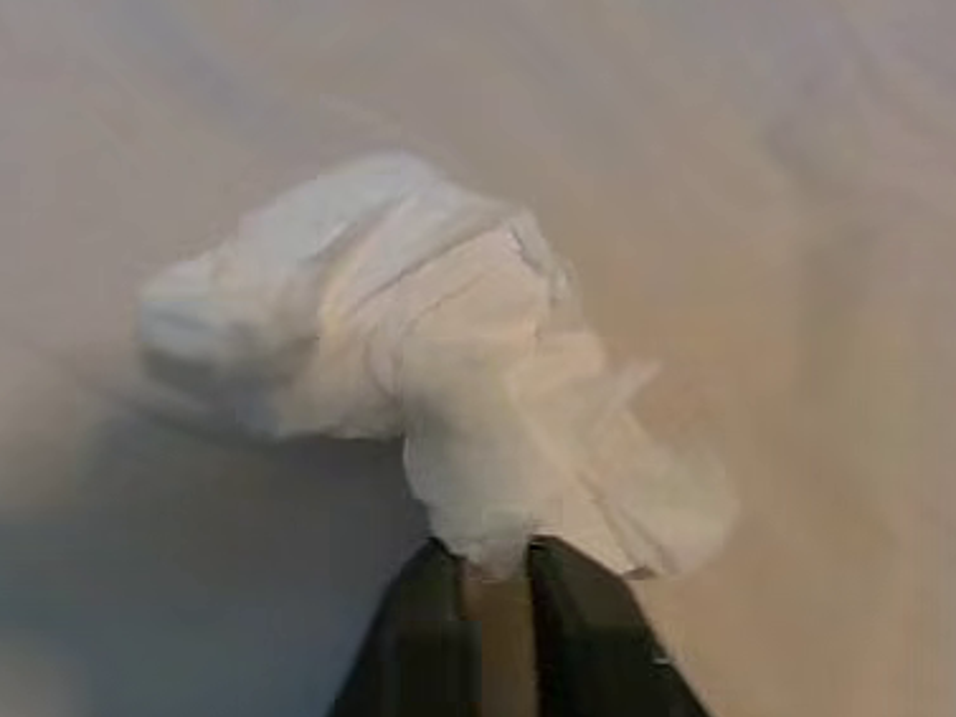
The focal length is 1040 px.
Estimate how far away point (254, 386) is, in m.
0.096
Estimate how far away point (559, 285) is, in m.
0.105
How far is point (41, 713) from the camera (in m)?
0.098
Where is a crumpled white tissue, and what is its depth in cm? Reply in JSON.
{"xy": [406, 345], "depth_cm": 9.7}
